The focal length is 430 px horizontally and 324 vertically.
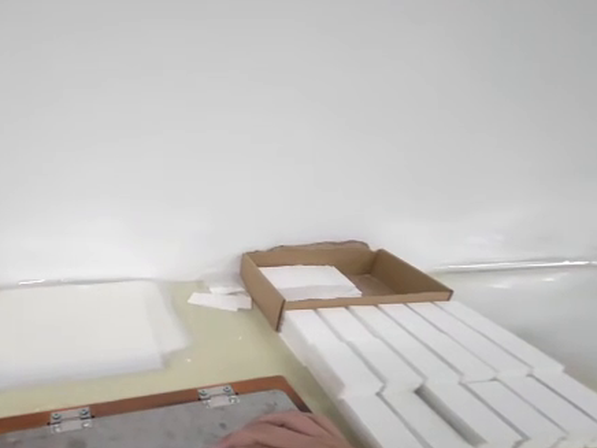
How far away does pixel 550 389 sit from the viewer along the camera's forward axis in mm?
522

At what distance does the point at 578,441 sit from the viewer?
47.9 cm

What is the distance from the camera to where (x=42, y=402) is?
37.3 centimetres

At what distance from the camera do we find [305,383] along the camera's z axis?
0.499 m

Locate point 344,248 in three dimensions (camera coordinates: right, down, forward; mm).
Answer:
(68, 55, 767)

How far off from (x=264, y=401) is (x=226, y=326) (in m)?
0.163

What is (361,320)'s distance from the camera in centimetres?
58.0

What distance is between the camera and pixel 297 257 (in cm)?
72.1

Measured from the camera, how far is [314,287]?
71.5 cm

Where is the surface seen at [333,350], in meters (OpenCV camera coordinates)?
(0.035, 0.187, 0.505)

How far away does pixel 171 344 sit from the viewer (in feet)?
1.668

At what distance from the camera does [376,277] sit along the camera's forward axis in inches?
32.37

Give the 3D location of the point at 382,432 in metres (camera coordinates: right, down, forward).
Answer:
(0.072, 0.251, 0.420)
